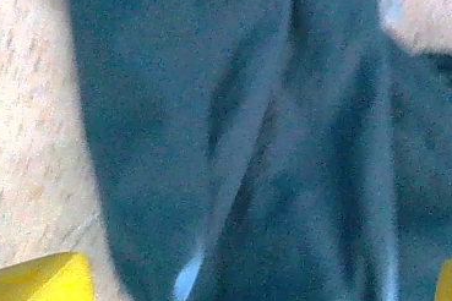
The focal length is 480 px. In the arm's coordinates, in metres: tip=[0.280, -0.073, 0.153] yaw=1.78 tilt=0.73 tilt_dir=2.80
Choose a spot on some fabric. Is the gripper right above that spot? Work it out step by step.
Fabric: at (250, 122)
Spot straight below the gripper: (157, 228)
Offset right in the image ~ 0.043 m
Offset up in the image ~ 0.043 m
Image right, in the arm's axes = (cos(yaw), sin(yaw)) = (cos(1.78), sin(1.78)) = (-0.208, 0.978)
Image up, in the arm's axes = (-sin(yaw), cos(yaw)) = (-0.978, -0.208)
Move = offset right * image right + offset up * image up = 0.043 * (-0.208, 0.978) + 0.043 * (-0.978, -0.208) = (-0.051, 0.033) m
New position = tip + move = (0.280, -0.073) + (-0.051, 0.033) = (0.229, -0.040) m
Distance to move = sqrt((-0.051)**2 + 0.033**2) = 0.061 m
Lined up (within 0.02 m)? 0.061 >= 0.02, so no
